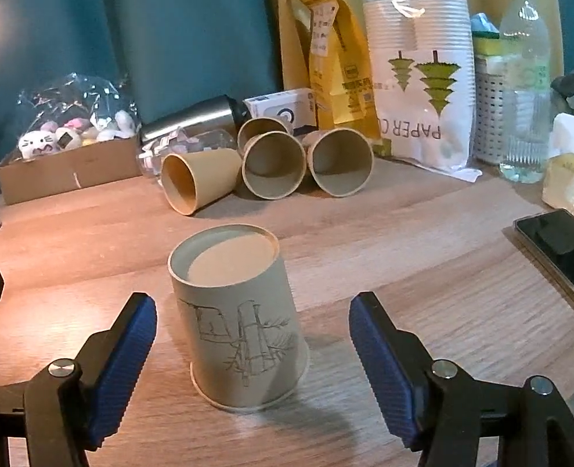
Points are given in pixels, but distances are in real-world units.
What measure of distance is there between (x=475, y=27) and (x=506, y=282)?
1.133ft

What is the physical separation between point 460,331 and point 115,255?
0.308 metres

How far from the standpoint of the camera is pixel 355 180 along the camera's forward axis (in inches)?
15.50

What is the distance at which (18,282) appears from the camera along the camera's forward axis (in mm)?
286

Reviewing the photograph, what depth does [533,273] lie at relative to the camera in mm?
233

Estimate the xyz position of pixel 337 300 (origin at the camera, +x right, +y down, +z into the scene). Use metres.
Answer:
(0.036, 0.047, 0.249)

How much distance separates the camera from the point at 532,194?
0.330 m

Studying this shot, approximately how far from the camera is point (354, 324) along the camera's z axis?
118 mm

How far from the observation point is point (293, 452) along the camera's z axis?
15.3 centimetres

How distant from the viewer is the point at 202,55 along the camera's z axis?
52.0 centimetres

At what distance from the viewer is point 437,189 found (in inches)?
14.66

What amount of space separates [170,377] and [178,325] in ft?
0.153

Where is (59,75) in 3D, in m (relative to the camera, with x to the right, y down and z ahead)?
(-0.384, -0.265, 0.471)

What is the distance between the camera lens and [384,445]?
0.493ft

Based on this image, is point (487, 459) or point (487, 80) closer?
point (487, 459)

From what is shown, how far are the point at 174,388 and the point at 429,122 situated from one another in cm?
37.6

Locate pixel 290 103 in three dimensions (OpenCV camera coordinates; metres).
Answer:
(0.008, -0.216, 0.569)

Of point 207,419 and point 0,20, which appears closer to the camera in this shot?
point 207,419

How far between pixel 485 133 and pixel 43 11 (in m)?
0.703

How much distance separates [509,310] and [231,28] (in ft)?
1.801

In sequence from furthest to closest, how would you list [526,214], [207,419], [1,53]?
[1,53]
[526,214]
[207,419]

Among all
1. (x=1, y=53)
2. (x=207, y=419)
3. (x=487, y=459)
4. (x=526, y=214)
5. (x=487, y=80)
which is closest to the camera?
(x=487, y=459)
